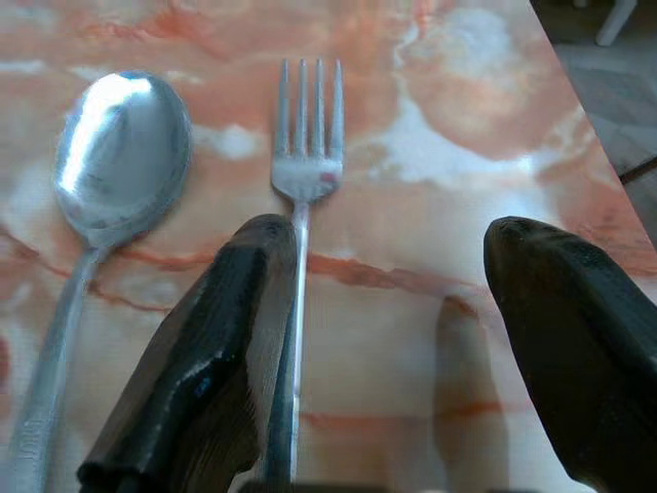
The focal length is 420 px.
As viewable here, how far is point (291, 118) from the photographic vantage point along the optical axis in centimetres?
15.3

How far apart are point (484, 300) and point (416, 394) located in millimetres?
33

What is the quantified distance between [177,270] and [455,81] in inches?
5.09

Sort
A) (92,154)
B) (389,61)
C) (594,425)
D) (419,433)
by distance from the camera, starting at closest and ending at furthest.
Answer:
(594,425), (419,433), (92,154), (389,61)

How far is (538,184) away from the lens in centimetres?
13.9

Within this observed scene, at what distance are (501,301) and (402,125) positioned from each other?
0.080m

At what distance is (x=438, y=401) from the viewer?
4.00 inches

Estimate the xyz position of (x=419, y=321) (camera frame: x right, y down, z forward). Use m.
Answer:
(0.024, 0.021, 0.112)

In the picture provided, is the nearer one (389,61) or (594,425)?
(594,425)

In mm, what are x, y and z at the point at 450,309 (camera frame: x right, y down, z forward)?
(33, 18, 114)

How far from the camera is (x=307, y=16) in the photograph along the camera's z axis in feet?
0.640

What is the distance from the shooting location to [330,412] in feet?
0.327

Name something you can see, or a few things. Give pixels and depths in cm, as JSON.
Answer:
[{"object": "slim silver metal fork", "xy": [300, 205], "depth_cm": 12.9}]

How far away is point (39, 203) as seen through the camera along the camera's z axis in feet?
0.441

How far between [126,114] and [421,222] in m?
0.096

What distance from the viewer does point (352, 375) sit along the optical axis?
10.4 cm

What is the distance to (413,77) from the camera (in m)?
0.169

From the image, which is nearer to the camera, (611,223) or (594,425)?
(594,425)
